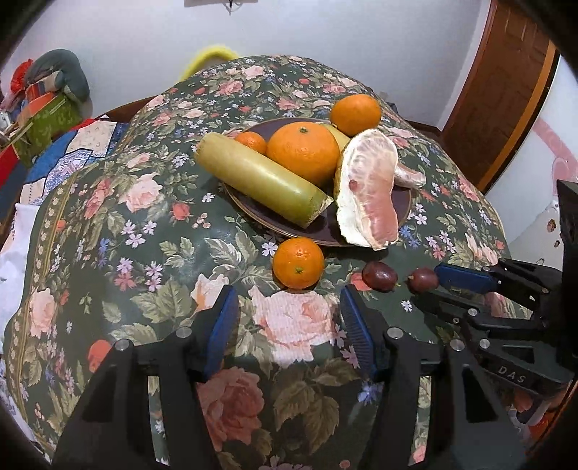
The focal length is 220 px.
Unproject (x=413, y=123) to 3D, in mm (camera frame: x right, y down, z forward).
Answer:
(1217, -1077, 1736)

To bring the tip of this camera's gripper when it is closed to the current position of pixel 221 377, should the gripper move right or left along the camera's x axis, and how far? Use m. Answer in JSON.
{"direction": "left", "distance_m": 0.038}

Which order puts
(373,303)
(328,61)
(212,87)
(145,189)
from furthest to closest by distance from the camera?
(328,61)
(212,87)
(145,189)
(373,303)

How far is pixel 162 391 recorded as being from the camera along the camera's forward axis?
4.5 centimetres

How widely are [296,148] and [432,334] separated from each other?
0.586ft

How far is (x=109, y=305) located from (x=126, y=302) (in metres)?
0.015

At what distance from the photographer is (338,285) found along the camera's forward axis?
0.152 metres

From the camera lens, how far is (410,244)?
0.588ft

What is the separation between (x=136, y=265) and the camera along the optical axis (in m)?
0.132

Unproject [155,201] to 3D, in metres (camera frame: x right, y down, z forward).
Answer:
(-0.119, -0.028, 0.170)

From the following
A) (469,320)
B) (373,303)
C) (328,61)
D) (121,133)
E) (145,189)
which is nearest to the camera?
(469,320)

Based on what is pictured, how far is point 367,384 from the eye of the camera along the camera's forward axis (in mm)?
106

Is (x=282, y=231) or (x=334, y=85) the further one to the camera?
(x=334, y=85)

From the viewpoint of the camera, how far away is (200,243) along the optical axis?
0.157 m

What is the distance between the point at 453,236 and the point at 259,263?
7.88 inches

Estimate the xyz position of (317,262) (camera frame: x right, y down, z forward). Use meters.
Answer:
(0.018, 0.018, 0.137)

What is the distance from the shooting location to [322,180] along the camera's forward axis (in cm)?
18.2

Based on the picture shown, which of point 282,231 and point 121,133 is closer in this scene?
point 282,231

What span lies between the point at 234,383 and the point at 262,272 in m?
0.079

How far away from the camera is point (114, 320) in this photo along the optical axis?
0.103 meters

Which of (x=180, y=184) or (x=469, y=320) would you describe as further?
(x=180, y=184)

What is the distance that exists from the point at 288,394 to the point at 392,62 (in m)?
1.918

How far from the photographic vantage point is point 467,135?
1.419m

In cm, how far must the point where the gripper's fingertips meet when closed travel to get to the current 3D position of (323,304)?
2.9

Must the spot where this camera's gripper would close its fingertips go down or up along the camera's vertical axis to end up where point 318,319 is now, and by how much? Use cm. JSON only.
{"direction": "down", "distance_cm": 2.0}

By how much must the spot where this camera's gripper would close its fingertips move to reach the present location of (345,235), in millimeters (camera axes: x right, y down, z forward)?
(38, -33, 19)

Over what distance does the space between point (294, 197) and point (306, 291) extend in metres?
0.066
